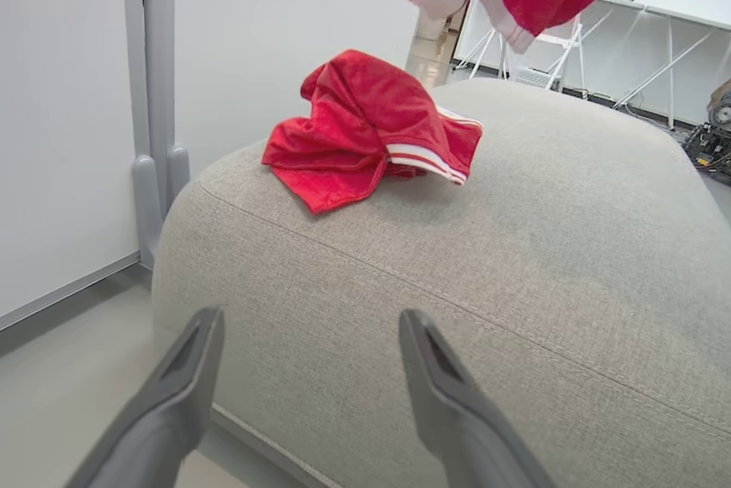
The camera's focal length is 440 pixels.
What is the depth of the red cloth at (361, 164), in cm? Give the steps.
True span: about 12.1 cm
Edges: (331, 210), (417, 81)
Apparent span = sqrt((417 - 331)^2 + (210 - 81)^2) = 155 px
Depth = focal length * true span / apparent span = 440 * 12.1 / 155 = 34.3 cm
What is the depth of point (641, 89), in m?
3.09
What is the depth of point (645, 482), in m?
0.27
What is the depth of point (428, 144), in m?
0.34
